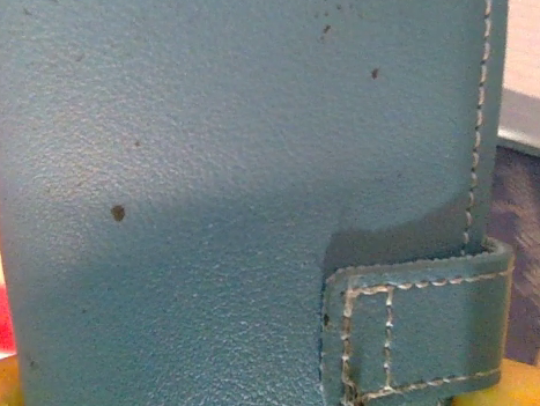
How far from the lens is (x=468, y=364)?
69 millimetres

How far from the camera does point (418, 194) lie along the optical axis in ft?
0.211

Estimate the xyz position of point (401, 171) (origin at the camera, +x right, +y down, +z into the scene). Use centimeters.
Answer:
(1.8, -0.4, 6.3)

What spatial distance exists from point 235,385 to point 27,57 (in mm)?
51

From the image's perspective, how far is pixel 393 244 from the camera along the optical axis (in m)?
0.064

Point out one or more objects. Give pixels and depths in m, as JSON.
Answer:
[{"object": "teal leather wallet", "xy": [207, 172], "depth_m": 0.057}]

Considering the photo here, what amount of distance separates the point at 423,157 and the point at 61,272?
0.051m

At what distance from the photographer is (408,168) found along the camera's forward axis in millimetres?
63

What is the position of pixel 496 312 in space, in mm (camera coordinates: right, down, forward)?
(34, 17, 71)

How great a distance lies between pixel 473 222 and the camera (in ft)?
0.225

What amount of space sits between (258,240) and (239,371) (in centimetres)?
1.9

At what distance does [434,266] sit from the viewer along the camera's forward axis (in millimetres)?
64

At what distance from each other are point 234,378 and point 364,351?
0.061 feet

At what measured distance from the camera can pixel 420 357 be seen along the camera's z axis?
66 mm

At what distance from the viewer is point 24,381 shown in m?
0.066
